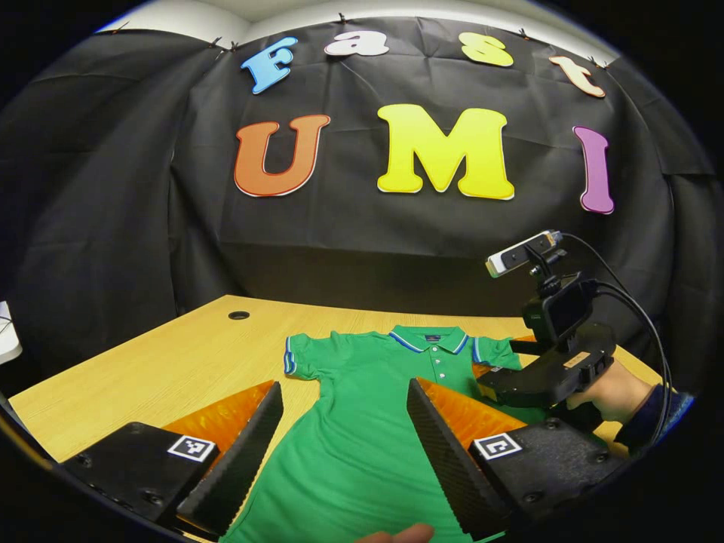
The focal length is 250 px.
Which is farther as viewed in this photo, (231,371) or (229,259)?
(229,259)

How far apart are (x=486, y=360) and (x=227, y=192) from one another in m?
0.724

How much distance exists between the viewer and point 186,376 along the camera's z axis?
261 millimetres

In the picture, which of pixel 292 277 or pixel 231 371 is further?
pixel 292 277

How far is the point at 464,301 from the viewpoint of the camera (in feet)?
1.736

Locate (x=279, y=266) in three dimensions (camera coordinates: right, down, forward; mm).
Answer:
(-201, -14, 564)

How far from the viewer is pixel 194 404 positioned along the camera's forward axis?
0.210 metres

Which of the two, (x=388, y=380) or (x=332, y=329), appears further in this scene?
(x=332, y=329)

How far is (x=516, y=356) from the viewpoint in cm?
35.1

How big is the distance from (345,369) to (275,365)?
0.113 meters

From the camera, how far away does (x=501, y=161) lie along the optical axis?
442 millimetres

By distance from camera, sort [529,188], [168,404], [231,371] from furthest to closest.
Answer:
[529,188]
[231,371]
[168,404]

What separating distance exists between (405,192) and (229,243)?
0.459 metres

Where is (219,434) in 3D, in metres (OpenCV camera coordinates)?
(-0.058, 0.077, 0.065)

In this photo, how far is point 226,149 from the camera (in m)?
0.517

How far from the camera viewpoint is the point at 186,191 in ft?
1.740

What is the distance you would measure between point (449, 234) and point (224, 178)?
595 millimetres

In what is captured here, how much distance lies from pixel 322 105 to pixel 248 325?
2.058 feet

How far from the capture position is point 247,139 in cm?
50.5

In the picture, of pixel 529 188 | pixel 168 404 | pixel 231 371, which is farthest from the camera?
pixel 529 188

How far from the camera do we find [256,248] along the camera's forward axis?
1.832ft

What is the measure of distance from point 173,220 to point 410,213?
0.668 metres

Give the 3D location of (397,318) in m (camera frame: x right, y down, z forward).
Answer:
(0.083, 0.123, 0.544)
